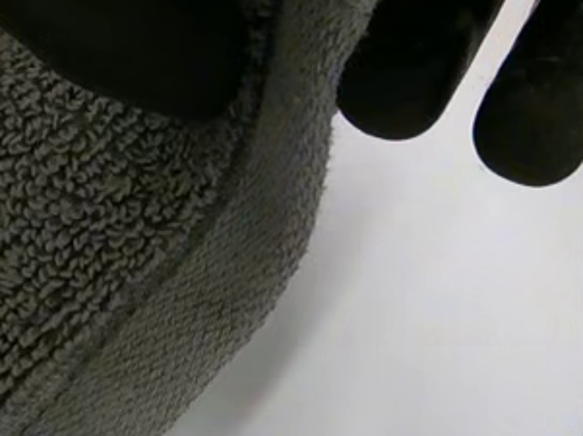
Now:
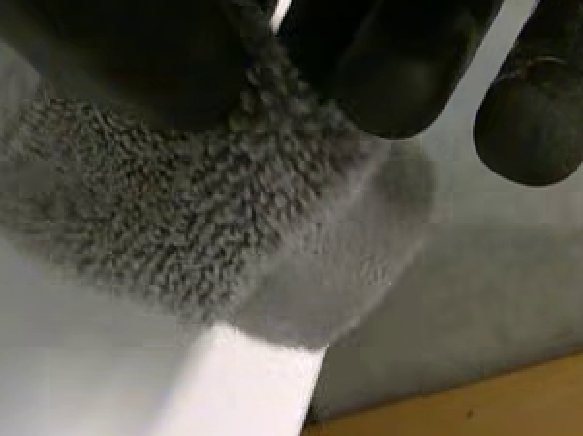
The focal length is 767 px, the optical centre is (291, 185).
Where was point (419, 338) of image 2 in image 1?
out of view
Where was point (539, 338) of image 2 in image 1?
out of view
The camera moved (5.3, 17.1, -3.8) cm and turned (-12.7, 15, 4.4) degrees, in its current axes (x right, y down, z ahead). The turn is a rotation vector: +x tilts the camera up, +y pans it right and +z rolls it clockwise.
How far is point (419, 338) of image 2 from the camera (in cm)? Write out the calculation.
In image 1: out of view, so can't triangulate
Depth by eye ≈ 104.8 cm
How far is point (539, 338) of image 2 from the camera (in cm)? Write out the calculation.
In image 1: out of view, so can't triangulate
Depth by eye ≈ 97.6 cm
